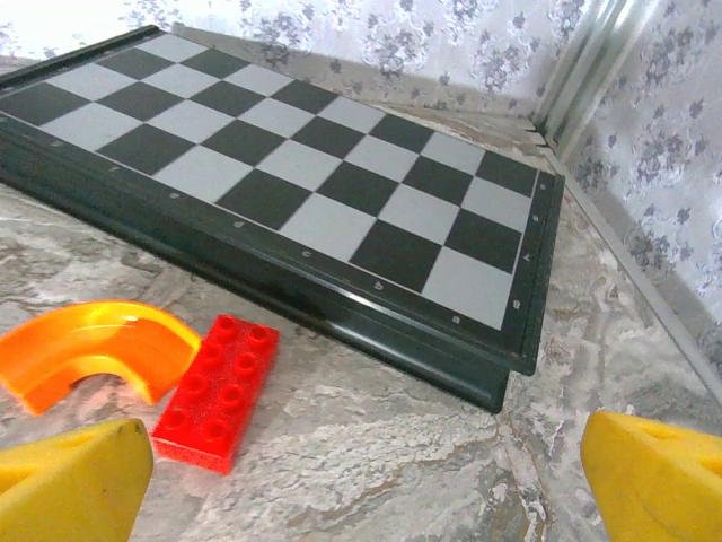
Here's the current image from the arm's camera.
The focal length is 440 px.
the red brick sideways correction	6.2 cm to the left
side offset from the jaws to the folded chessboard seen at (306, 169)	3.4 cm to the left
the red brick forward separation from fingertips along the gripper's pointing direction	7.8 cm
the folded chessboard offset above or below gripper aim (wrist camera)	1.4 cm up
approach-axis distance from the fingertips to the folded chessboard	19.8 cm
